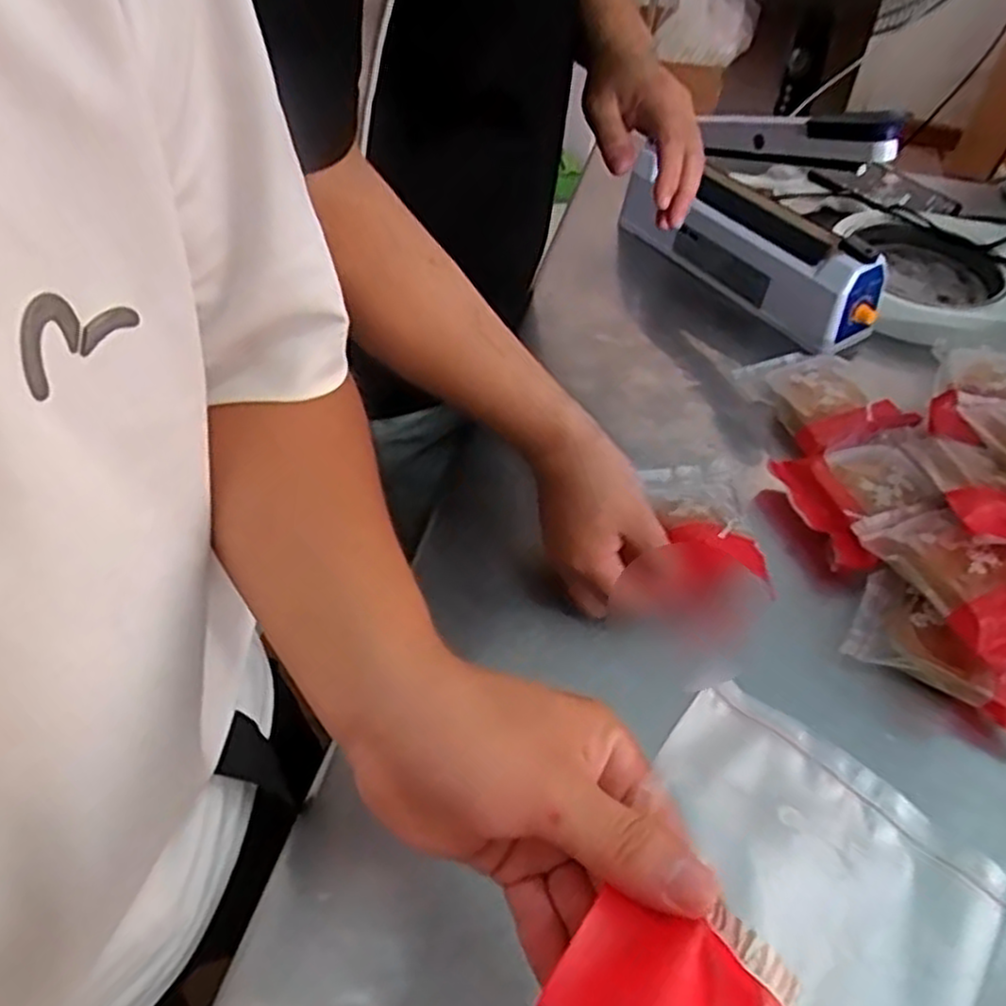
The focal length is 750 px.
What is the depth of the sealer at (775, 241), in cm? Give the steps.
Opposite edges: (638, 159), (894, 159)
Physical size ~ 22.9 cm
Apparent size = 894 - 638 = 256 px
Depth = focal length * physical size / apparent size = 750 * 22.9 / 256 = 67.1 cm
